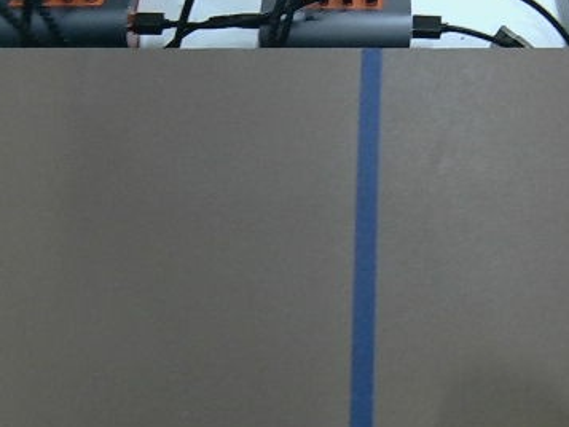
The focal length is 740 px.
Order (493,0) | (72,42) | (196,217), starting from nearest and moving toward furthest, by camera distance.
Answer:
1. (196,217)
2. (72,42)
3. (493,0)

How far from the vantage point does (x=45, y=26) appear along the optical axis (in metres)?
0.42

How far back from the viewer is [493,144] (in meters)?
0.34

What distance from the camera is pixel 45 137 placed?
0.36 meters

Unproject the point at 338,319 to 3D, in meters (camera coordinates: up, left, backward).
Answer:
(-0.047, -0.024, -0.322)

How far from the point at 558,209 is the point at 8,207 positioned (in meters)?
0.25

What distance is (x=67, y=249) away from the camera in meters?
0.34

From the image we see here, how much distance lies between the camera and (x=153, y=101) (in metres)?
0.36

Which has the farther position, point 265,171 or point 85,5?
point 85,5

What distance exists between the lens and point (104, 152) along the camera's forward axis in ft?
1.16

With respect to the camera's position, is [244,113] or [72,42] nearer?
[244,113]

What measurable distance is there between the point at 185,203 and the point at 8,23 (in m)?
0.17

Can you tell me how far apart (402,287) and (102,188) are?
5.72 inches

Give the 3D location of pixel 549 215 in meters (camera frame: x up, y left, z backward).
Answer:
(-0.001, -0.121, -0.329)

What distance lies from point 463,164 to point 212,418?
0.16 metres

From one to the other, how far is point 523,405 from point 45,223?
0.23m

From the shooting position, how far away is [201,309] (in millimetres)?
327

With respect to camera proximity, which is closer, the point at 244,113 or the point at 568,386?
the point at 568,386

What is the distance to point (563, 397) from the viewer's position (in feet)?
1.00

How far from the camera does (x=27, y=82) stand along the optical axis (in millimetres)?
366

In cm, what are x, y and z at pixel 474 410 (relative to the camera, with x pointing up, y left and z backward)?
(-8.4, -8.1, -30.6)

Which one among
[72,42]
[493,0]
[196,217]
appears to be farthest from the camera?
[493,0]

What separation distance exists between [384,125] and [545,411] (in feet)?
0.48
